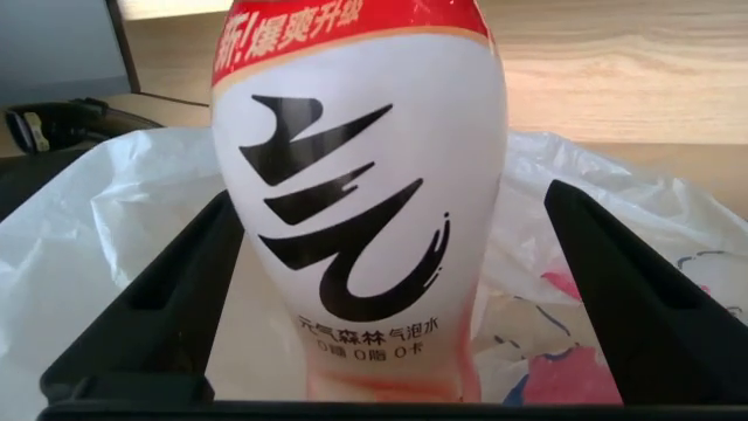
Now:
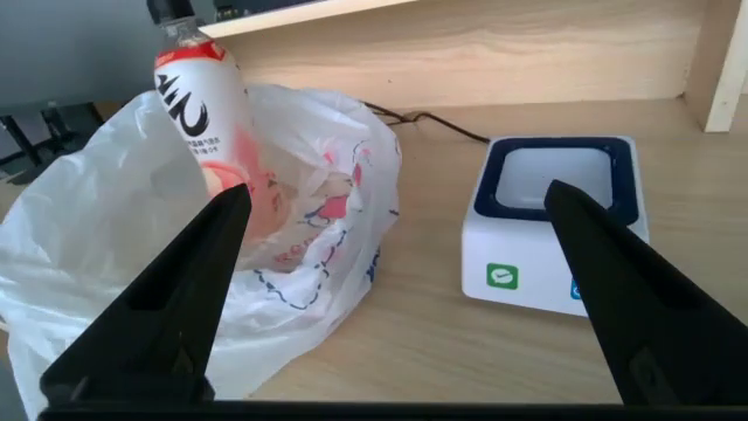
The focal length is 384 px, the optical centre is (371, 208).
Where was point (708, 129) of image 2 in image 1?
out of view
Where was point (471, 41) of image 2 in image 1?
[614, 51]
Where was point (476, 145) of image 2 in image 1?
hidden
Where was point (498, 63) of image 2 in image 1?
[647, 85]
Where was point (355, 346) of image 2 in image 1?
out of view
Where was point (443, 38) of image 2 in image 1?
[570, 43]
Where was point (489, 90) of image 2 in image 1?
[621, 122]
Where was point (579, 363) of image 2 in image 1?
out of view
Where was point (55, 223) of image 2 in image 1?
out of view
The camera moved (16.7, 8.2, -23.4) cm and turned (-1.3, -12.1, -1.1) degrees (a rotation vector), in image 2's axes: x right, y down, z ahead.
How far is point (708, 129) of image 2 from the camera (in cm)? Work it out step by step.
Match in image 1: out of view, so can't triangulate
Estimated depth ≈ 37.3 cm
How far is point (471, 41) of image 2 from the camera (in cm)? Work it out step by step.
Match in image 1: (614, 51)
Lens distortion: small
Without the rotation = (614, 51) rotated by (1.3, 12.1, 1.1) degrees = (755, 17)
Shift in x = 755 - 471 = 284 px
Pixels from centre = 755 - 371 = 384 px
Depth = (focal length * move right - pixels from centre * move ahead) / shift = (384 * 16.7 - 384 * (-23.4)) / 284 = (6412.8 - (-8985.6)) / 284 = 15398.4 / 284 = 54.2 cm
